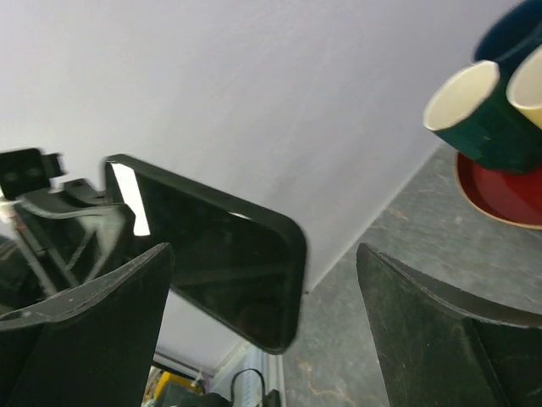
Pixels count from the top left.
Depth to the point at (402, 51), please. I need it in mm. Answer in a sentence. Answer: The point at (402, 51) has a depth from the camera of 539 mm.
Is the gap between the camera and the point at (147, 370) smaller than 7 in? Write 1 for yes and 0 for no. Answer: 1
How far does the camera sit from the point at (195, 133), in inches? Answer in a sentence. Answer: The z-distance from the camera to the point at (195, 133) is 23.3 in.
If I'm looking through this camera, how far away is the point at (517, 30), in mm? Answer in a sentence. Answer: The distance from the camera to the point at (517, 30) is 390 mm.
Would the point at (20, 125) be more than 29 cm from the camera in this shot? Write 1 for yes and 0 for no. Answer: 1
